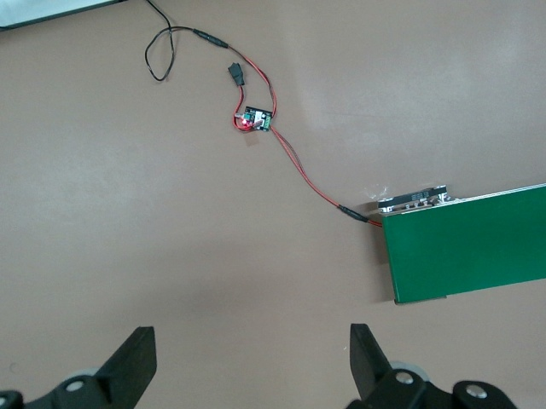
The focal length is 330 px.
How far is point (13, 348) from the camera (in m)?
0.681
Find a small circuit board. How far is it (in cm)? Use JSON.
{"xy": [257, 117], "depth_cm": 58.5}
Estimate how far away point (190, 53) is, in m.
0.591
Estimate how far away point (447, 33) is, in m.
0.559
